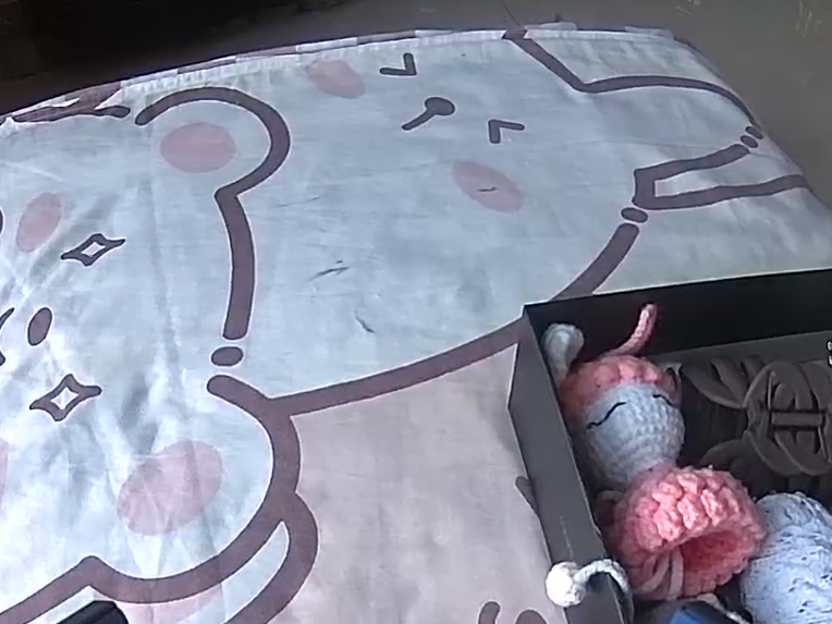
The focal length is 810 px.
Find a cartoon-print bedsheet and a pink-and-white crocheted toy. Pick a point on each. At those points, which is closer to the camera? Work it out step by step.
Cartoon-print bedsheet: at (173, 345), depth ≈ 38.1 cm
Pink-and-white crocheted toy: at (682, 527), depth ≈ 25.5 cm
Compare the depths: 25.5 < 38.1
Closer: pink-and-white crocheted toy
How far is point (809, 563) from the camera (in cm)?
26.7
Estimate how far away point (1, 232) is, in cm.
43.5
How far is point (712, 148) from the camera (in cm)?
45.5
